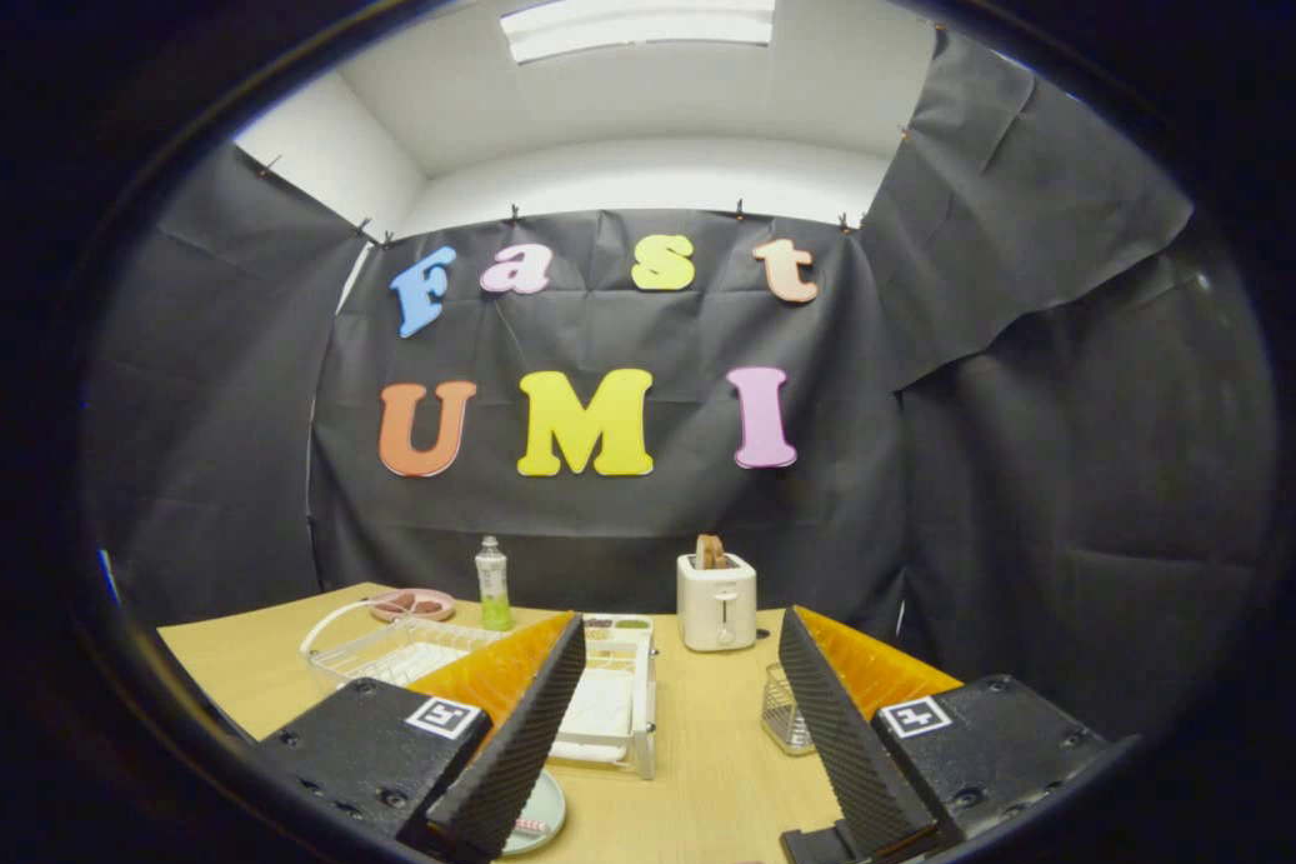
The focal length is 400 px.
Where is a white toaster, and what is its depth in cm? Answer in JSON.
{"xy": [715, 604], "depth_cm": 60.3}
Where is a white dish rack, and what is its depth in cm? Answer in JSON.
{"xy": [614, 700], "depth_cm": 39.7}
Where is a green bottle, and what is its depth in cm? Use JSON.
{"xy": [491, 585], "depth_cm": 64.8}
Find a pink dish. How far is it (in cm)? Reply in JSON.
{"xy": [410, 604], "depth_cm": 67.9}
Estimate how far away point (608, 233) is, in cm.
104.8
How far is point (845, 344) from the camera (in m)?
1.059
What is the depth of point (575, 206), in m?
1.072
